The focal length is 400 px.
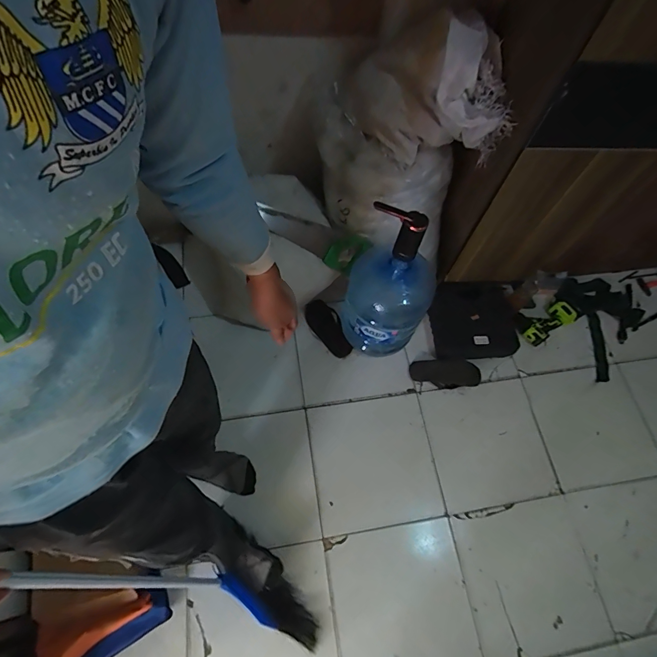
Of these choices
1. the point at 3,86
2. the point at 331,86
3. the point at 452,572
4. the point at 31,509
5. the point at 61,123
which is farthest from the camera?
the point at 452,572

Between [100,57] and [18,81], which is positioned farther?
[100,57]

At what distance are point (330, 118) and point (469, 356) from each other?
91.0 cm

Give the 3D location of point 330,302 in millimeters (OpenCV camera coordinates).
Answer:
(6, -95, 1448)

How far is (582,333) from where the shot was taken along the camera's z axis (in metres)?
1.553

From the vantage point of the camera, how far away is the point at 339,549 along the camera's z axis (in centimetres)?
117.6

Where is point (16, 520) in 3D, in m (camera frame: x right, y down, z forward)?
(-0.337, 0.207, 0.428)

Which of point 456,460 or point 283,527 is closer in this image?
point 283,527

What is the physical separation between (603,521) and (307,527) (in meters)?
0.937

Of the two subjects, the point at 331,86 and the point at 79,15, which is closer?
the point at 79,15

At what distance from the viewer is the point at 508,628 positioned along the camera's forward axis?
3.685 ft

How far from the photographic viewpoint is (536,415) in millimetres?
1412

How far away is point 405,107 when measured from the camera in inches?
39.07

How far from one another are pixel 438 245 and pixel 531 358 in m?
0.550

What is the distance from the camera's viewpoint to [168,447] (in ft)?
2.204

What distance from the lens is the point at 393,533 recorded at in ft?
3.983

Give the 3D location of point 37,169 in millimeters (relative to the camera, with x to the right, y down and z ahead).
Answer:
(-128, -70, 174)

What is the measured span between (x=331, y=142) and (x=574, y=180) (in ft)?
2.160

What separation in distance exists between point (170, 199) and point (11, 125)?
264mm

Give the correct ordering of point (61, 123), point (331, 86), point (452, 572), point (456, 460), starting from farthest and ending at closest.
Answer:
1. point (456, 460)
2. point (452, 572)
3. point (331, 86)
4. point (61, 123)

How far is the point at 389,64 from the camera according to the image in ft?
3.223

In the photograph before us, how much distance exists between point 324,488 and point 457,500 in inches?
16.72

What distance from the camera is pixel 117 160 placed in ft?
0.694
